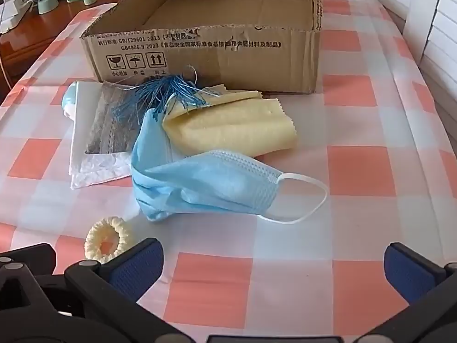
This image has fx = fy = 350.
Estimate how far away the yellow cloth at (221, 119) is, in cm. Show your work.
Actual size ≈ 10.7 cm
Edges: (164, 118), (292, 122)
Size in pixels = sqrt((292 - 164)^2 + (122 - 118)^2) = 128 px
Distance = focal length * actual size / size in pixels = 350 * 10.7 / 128 = 29.3 cm
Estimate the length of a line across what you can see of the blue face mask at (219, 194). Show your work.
Actual size ≈ 12.9 cm
Edges: (131, 157), (288, 223)
Size in pixels = sqrt((288 - 131)^2 + (223 - 157)^2) = 170 px
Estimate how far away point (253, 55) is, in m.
0.322
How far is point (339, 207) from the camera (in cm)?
26.8
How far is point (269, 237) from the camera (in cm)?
25.2
